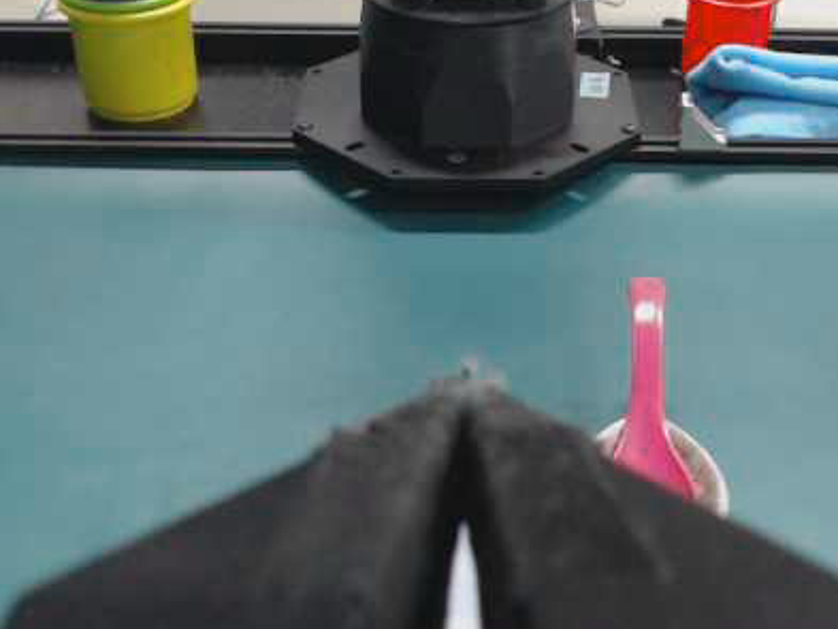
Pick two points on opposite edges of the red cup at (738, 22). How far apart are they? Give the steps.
True size ≈ 5.6 cm
Edge pixels: (685, 22), (772, 22)
Apparent size = 772 − 685 = 87 px
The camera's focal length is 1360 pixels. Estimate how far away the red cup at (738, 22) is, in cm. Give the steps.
Distance = focal length × true size ÷ apparent size = 1360 × 5.6 ÷ 87 = 87.5 cm
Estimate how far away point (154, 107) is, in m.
0.840
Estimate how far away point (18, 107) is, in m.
0.853
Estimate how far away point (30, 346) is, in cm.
64.5
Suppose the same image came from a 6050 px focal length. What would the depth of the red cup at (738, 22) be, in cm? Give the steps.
Distance = focal length × true size ÷ apparent size = 6050 × 5.6 ÷ 87 = 389.4 cm
